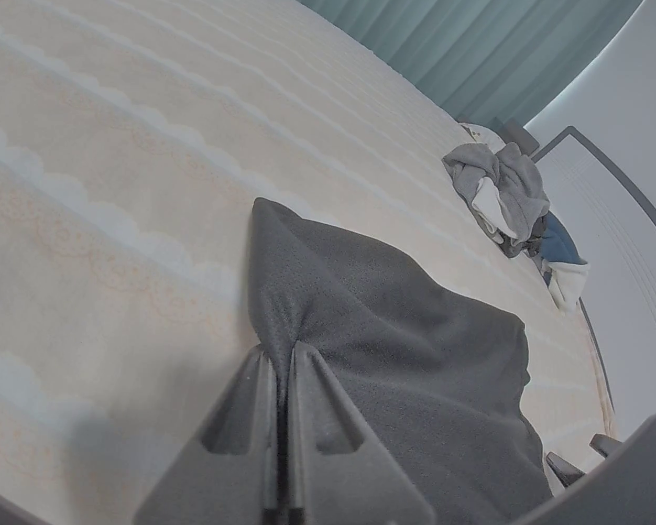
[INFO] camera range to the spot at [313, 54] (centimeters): 40
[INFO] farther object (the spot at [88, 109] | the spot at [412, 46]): spot at [412, 46]
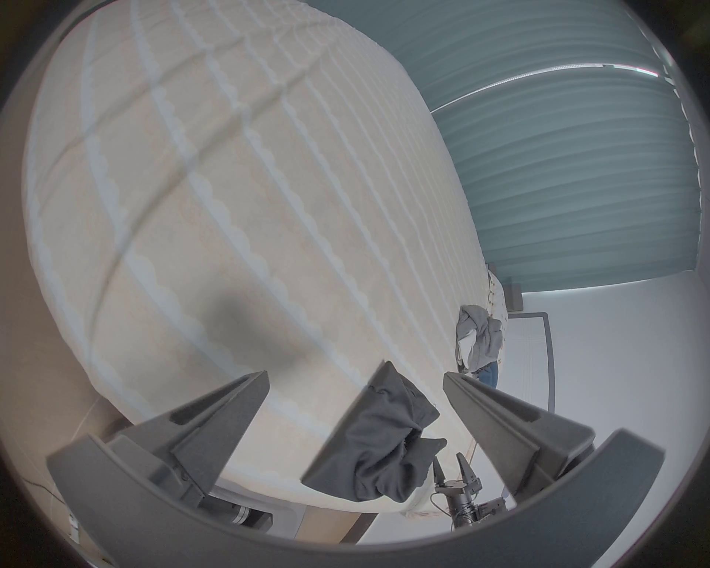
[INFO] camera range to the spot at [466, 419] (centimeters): 7
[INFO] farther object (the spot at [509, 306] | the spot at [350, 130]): spot at [509, 306]
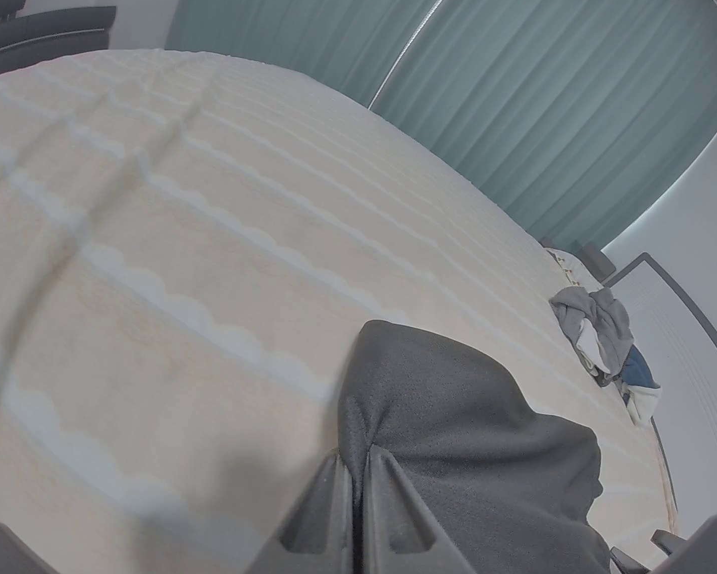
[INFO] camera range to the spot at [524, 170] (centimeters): 130
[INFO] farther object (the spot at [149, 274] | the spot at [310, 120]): spot at [310, 120]
